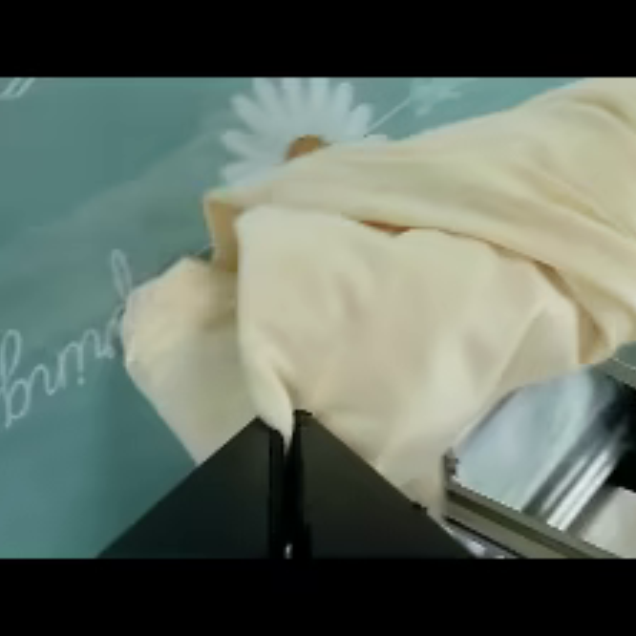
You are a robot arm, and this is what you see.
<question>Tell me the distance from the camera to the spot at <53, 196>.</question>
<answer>33.3 cm</answer>
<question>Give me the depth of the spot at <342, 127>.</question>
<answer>43.1 cm</answer>
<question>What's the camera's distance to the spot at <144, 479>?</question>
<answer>35.9 cm</answer>
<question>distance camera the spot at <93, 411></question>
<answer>34.1 cm</answer>
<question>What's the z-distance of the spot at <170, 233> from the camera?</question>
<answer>36.6 cm</answer>
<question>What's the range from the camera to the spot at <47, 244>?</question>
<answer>33.0 cm</answer>
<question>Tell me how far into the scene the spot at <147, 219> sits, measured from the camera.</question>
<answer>35.9 cm</answer>
